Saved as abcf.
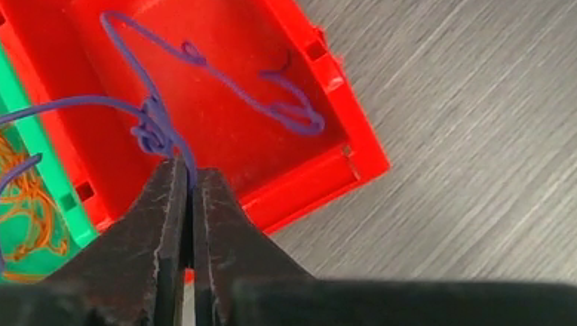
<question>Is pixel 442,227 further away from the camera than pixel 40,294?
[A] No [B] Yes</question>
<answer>B</answer>
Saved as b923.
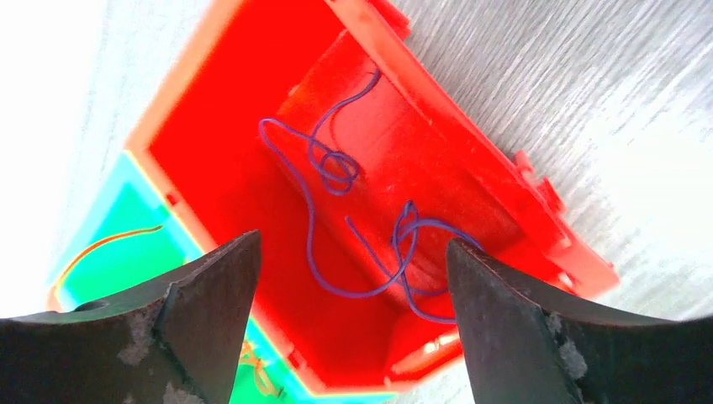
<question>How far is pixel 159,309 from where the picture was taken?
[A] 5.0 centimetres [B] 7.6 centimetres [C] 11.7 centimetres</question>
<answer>B</answer>
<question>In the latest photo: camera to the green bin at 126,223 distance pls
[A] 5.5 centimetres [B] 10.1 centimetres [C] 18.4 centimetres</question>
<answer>C</answer>
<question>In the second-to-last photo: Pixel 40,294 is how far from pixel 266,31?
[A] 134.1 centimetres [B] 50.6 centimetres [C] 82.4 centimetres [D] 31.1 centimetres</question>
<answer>D</answer>
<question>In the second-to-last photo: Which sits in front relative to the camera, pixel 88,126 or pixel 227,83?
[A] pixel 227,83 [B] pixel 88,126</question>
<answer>B</answer>
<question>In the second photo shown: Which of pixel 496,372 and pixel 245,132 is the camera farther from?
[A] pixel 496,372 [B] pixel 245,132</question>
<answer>B</answer>
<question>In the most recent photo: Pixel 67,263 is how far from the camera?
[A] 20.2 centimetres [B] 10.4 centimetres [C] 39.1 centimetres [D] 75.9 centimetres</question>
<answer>A</answer>
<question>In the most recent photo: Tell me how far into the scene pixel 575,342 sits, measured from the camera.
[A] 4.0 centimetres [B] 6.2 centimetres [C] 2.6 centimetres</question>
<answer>B</answer>
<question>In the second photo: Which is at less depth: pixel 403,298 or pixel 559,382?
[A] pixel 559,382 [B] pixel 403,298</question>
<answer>A</answer>
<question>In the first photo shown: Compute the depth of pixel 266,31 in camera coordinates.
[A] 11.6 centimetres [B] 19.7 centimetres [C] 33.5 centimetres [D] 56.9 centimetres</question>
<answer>C</answer>
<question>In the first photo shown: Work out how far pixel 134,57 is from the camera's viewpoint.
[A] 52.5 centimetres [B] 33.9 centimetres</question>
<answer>B</answer>
